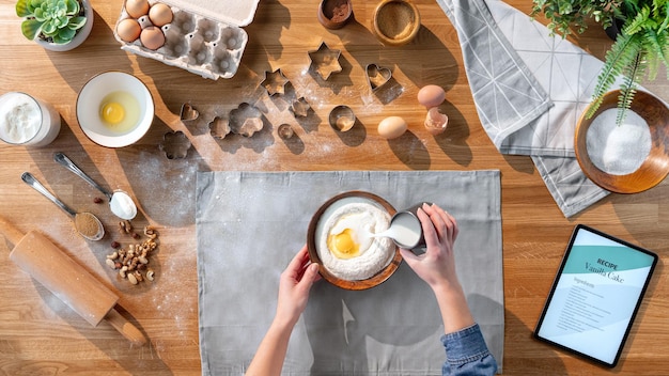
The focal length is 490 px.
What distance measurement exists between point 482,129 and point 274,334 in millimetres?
692

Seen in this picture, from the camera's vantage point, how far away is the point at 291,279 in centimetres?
111

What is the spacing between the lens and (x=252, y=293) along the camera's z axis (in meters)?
1.18

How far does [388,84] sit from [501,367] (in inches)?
28.9

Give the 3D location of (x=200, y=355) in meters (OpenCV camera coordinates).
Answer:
(-0.32, 0.40, 1.18)

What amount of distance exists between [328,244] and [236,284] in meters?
0.26

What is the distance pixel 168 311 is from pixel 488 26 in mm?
1033

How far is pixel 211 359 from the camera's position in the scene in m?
1.17

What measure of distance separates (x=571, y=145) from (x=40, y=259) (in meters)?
1.28

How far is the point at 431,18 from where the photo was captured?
120 cm

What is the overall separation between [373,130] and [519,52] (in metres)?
0.40

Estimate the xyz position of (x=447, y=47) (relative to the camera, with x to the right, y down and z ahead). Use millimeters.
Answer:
(276, -344, 1208)

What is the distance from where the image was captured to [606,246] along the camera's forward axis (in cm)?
120

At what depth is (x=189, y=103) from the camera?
1.19 meters

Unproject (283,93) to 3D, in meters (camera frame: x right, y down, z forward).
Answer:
(-0.12, -0.23, 1.20)

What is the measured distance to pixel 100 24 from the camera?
1190 mm

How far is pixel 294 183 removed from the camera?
3.90ft

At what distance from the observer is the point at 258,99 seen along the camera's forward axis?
1.20 meters
